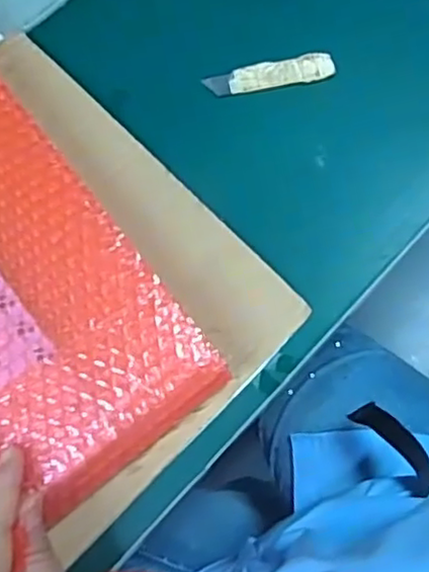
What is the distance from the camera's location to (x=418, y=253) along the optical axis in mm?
1152

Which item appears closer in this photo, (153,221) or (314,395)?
(153,221)

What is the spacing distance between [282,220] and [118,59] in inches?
6.59

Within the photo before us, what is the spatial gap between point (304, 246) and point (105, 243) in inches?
4.71

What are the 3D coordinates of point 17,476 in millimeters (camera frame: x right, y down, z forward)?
(-95, 94, 355)

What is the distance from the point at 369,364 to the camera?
0.616 m

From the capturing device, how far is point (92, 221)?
0.395 m

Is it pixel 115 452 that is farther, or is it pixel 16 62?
pixel 16 62

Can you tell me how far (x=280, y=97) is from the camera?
17.01 inches

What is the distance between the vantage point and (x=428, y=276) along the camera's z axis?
3.778 feet

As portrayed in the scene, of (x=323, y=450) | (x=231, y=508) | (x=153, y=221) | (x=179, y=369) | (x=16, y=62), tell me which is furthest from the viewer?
(x=231, y=508)

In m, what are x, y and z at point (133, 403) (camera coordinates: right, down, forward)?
(-0.041, 0.061, 0.364)

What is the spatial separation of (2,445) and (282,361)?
0.511ft

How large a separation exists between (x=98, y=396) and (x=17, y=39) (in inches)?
10.29

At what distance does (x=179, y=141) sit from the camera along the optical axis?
43.4cm

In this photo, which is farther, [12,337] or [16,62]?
[16,62]

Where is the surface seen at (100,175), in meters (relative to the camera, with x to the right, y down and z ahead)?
(-0.070, -0.072, 0.428)

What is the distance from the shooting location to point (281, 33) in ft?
1.492

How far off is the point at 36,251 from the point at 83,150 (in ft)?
0.266

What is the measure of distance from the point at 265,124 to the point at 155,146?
74mm

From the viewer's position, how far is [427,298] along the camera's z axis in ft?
3.759

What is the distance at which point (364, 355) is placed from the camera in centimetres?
62.8

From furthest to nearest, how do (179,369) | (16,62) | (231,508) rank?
(231,508), (16,62), (179,369)
